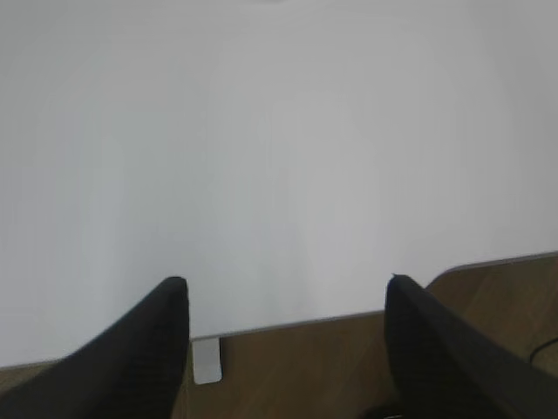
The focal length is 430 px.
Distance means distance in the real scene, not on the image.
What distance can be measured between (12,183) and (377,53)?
35.9 centimetres

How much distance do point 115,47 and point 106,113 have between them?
80 mm

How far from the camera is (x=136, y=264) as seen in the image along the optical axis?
0.349 meters

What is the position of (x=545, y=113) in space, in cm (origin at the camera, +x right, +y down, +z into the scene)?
(23.9, -7.4, 38.8)

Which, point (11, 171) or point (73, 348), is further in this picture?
point (11, 171)

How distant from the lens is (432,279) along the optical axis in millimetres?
334

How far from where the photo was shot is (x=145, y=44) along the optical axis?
441 millimetres

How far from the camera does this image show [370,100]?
1.322 feet

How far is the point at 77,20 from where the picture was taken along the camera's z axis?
1.502ft

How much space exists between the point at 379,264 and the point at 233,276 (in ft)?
0.382

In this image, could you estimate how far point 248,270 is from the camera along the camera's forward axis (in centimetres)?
34.3

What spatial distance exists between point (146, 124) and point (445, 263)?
0.945 feet

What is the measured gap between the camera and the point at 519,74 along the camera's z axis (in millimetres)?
406

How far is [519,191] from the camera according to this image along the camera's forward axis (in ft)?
1.178

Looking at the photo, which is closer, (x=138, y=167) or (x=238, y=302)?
(x=238, y=302)

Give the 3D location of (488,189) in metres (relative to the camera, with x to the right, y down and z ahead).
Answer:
(0.175, -0.005, 0.361)
